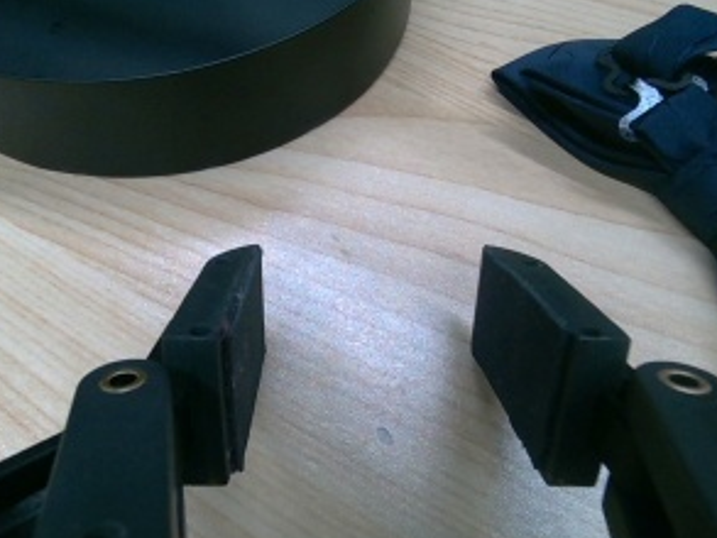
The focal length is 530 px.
1. Tell me the distance from the viewpoint to the point at <177, 99>. (in inches)
4.3 inches from the camera.
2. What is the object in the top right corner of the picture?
A folded dark blue fabric item
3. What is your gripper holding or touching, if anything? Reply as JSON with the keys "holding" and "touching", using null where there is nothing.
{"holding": null, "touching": null}
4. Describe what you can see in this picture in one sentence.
My open black gripper jaws are over a light wood-grain surface, with part of a round dark container at the upper left and a folded dark blue fabric item with a white mark at the upper right.
